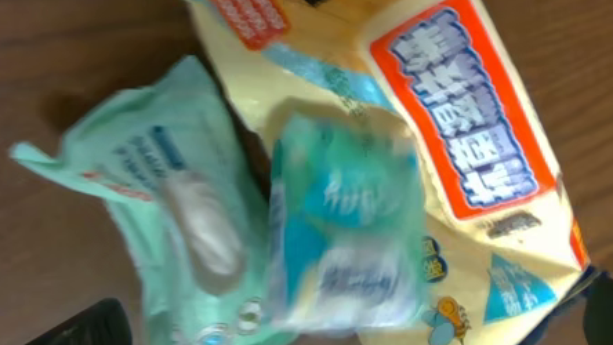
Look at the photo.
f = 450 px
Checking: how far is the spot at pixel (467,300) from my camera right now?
16.8 cm
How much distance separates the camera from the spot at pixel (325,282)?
14.7 cm
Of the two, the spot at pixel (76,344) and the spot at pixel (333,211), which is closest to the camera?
The spot at pixel (76,344)
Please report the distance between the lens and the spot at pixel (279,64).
16.2 cm
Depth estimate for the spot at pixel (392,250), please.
15.6 cm
